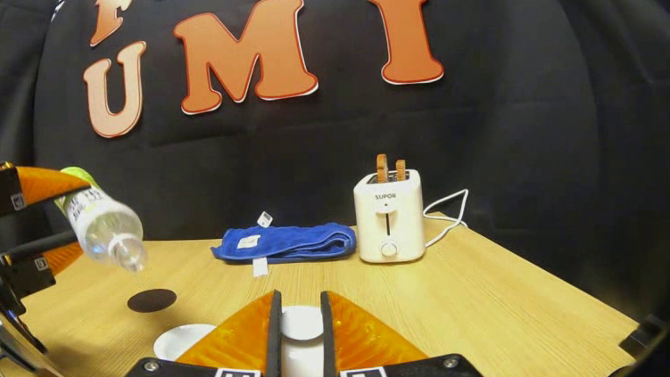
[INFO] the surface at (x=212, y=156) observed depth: 26 in
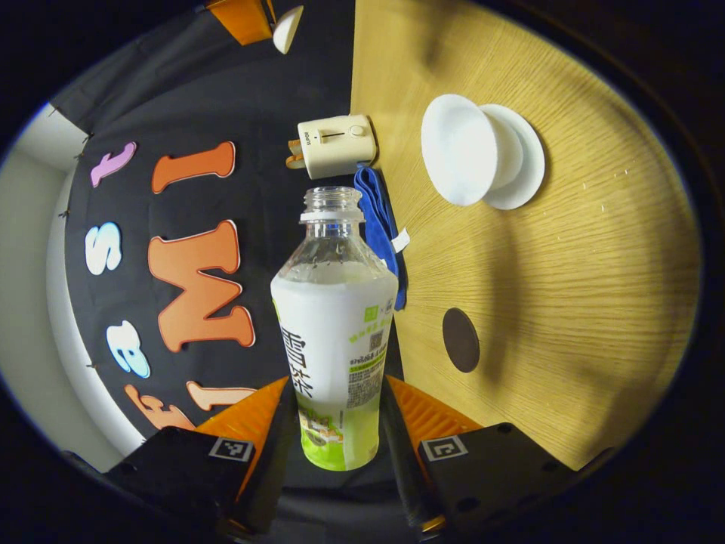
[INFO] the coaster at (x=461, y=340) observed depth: 11 in
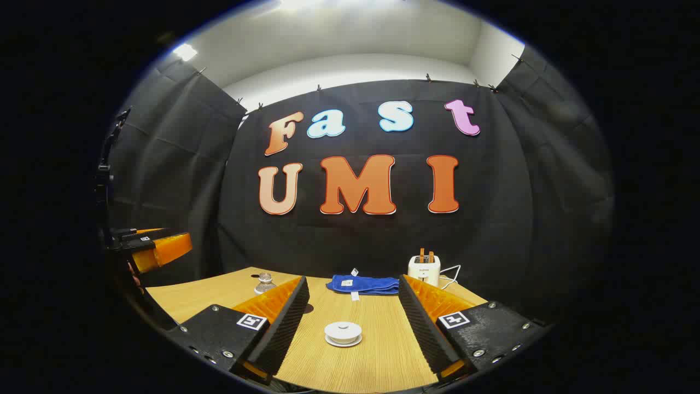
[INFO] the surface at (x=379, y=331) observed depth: 13 in
